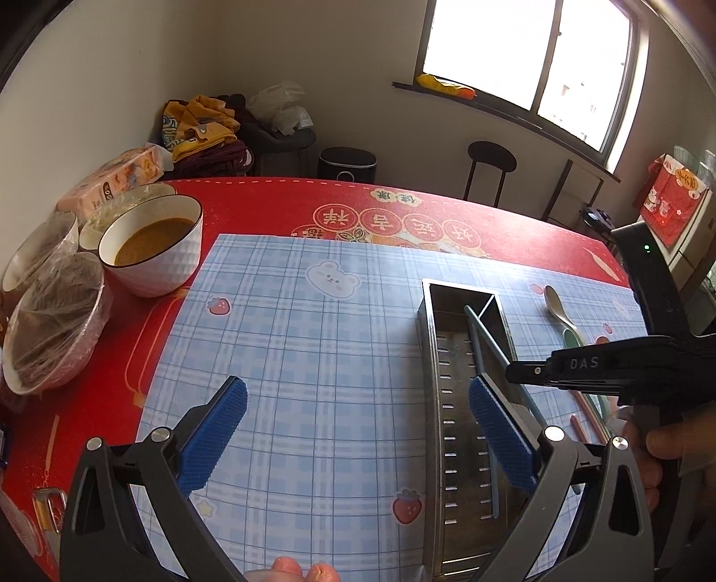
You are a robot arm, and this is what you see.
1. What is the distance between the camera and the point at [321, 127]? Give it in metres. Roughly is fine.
1.01 metres
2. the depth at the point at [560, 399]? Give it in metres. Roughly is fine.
0.25 metres
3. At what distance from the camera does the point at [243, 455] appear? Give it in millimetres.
183 millimetres
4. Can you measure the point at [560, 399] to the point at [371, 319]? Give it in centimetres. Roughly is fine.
25 centimetres
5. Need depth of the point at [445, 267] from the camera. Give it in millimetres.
376 millimetres
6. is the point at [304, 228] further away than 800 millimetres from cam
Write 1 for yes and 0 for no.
0
